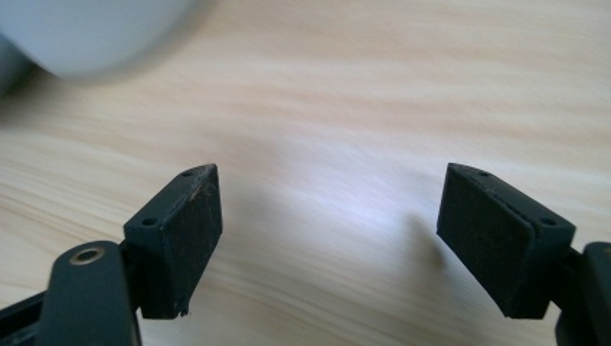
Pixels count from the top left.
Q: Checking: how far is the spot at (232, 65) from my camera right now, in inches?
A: ~7.4 in
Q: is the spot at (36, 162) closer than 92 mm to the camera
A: no
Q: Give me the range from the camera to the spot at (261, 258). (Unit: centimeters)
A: ~14.5 cm
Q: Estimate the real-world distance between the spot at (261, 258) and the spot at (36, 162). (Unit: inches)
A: ~5.8 in
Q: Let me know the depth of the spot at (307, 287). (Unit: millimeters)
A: ~139 mm
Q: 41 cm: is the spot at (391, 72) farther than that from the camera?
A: no
